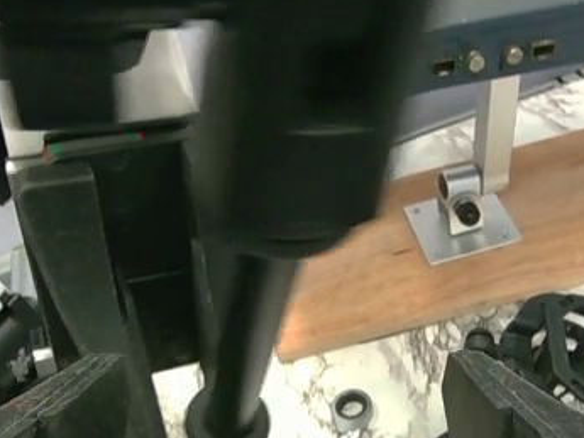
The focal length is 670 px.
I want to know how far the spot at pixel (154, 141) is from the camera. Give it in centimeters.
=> 20.3
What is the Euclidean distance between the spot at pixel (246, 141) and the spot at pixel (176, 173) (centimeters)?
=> 9.5
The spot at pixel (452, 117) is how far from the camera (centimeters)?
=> 90.6
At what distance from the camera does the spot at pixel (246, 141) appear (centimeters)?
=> 11.7
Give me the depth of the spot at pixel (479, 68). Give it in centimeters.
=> 41.6
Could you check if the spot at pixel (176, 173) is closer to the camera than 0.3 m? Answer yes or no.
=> yes
